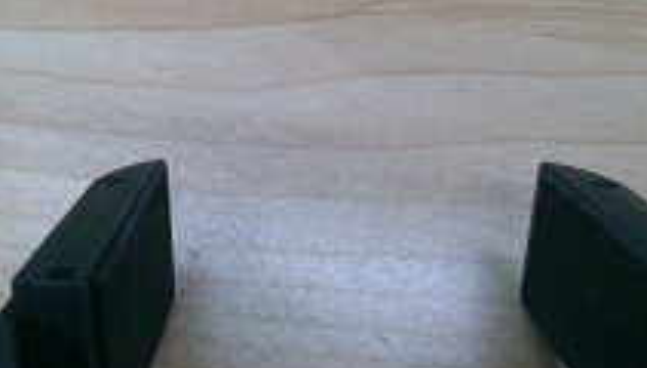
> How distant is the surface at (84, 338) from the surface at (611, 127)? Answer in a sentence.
The actual distance between the surface at (611, 127) and the surface at (84, 338) is close to 10.5 centimetres.
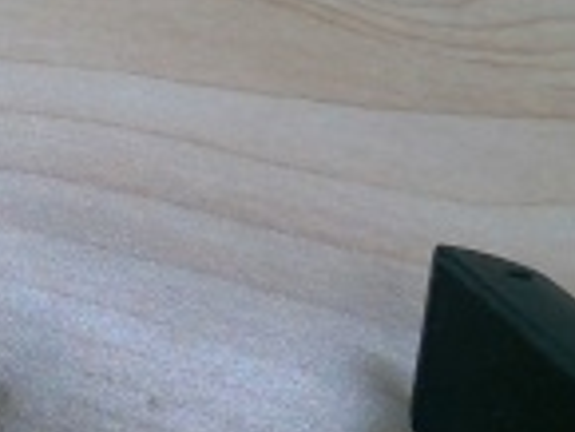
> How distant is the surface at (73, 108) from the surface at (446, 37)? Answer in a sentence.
The actual distance between the surface at (446, 37) and the surface at (73, 108) is close to 6.3 centimetres.
